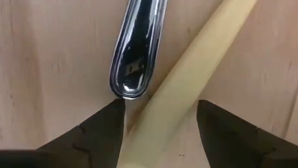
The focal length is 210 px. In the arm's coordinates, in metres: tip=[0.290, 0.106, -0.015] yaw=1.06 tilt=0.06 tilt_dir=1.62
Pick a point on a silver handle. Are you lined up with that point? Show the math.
Silver handle: pixel (140, 44)
Going straight down, the gripper lands at: (164, 107)
Gap right in the image ~ -0.013 m
Gap up in the image ~ 0.033 m
Image right, in the arm's axes = (cos(yaw), sin(yaw)) = (cos(1.06), sin(1.06)) = (0.489, 0.872)
Image up, in the arm's axes = (-sin(yaw), cos(yaw)) = (-0.872, 0.489)
Move = gap right * image right + gap up * image up = -0.013 * (0.489, 0.872) + 0.033 * (-0.872, 0.489) = (-0.035, 0.005) m
Target = tip + move = (0.290, 0.106) + (-0.035, 0.005) = (0.255, 0.111) m
Distance to move = sqrt((-0.035)**2 + 0.005**2) = 0.035 m
Lined up (within 0.02 m)? 0.035 >= 0.02, so no
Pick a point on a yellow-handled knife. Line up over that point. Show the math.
Yellow-handled knife: pixel (188, 74)
Going straight down, the gripper lands at: (164, 107)
Gap right in the image ~ 0.010 m
Gap up in the image ~ 0.019 m
Image right, in the arm's axes = (cos(yaw), sin(yaw)) = (cos(1.06), sin(1.06)) = (0.489, 0.872)
Image up, in the arm's axes = (-sin(yaw), cos(yaw)) = (-0.872, 0.489)
Move = gap right * image right + gap up * image up = 0.010 * (0.489, 0.872) + 0.019 * (-0.872, 0.489) = (-0.012, 0.018) m
Target = tip + move = (0.290, 0.106) + (-0.012, 0.018) = (0.278, 0.124) m
Distance to move = sqrt((-0.012)**2 + 0.018**2) = 0.022 m
Lined up to begin with (within 0.02 m)? 0.022 >= 0.02, so no
